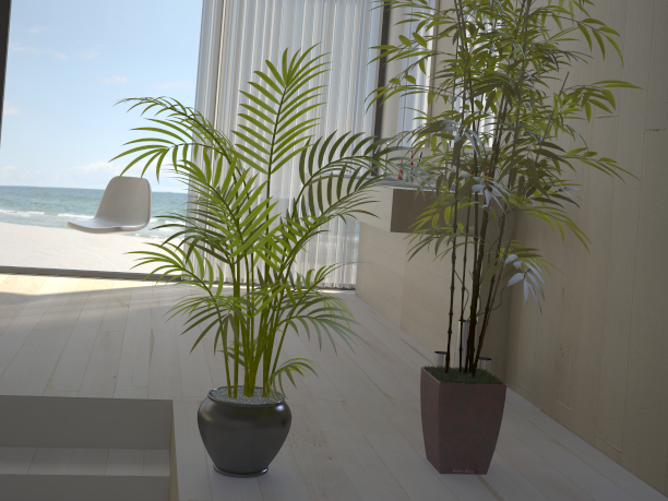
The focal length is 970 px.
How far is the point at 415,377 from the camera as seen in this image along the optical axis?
4.07 metres

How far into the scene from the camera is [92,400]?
336cm

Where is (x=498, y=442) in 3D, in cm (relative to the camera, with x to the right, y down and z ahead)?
(53, 62, 320)

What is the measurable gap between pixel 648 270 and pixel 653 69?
0.61 meters

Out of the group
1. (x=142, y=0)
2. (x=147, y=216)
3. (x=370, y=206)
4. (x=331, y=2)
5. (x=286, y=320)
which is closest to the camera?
(x=286, y=320)

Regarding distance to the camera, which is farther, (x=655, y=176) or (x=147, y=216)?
(x=147, y=216)

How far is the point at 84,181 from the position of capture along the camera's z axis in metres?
16.1

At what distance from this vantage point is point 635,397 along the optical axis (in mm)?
2973

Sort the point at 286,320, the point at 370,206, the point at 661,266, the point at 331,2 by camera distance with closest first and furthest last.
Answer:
the point at 286,320 → the point at 661,266 → the point at 370,206 → the point at 331,2

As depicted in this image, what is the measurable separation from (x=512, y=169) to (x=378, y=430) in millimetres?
1032

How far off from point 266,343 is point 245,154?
12.0 ft

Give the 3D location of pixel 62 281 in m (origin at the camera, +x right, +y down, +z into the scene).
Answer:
(-1.67, 0.18, 6.02)

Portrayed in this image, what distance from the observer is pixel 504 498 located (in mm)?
2669

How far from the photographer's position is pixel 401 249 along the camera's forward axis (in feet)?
17.3

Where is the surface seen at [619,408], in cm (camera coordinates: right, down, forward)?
(89, 49, 307)

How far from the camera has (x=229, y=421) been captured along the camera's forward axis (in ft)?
8.49

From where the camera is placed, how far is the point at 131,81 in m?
16.1

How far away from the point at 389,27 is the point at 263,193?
55.4 inches

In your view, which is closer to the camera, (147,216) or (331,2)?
(147,216)

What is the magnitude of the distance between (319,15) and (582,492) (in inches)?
165

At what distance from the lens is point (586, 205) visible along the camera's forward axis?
11.0 ft

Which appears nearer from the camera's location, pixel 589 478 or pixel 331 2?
pixel 589 478

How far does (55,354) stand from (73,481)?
983mm
